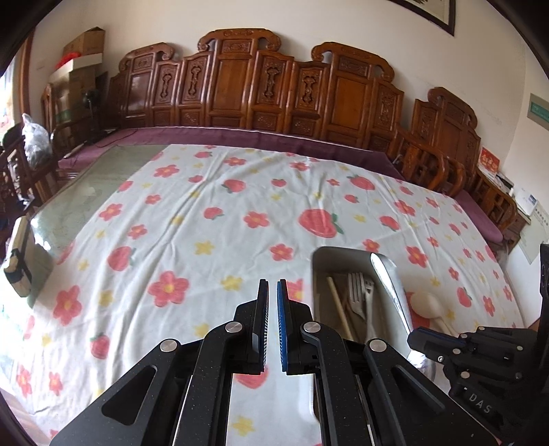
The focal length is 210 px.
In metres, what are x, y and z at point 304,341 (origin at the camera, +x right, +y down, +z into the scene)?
(0.012, 0.043, 0.075)

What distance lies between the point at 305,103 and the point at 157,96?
982 mm

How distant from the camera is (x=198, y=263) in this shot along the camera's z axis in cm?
28.4

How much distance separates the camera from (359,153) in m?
1.04

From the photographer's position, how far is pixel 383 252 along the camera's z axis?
344mm

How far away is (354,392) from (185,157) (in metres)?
0.61

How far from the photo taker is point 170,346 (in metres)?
0.07

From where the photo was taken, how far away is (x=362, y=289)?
26.9cm

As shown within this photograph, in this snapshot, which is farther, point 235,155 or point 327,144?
point 327,144

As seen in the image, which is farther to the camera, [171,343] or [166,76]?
[166,76]

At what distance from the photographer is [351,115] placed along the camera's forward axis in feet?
3.43

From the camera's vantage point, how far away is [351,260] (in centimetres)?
27.1

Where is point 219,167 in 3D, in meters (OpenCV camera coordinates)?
(-0.135, -0.162, 0.494)

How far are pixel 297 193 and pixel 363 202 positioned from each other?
161 millimetres

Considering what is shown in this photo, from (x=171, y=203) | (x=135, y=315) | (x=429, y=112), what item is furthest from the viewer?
(x=429, y=112)

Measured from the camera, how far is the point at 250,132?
3.492 ft

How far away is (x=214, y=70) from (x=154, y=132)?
0.53m

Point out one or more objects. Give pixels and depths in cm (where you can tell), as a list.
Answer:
- flowered tablecloth (205, 213): 36.4 cm
- small box (19, 260)
- tray (320, 256): 26.3 cm
- glass-topped table (85, 191)
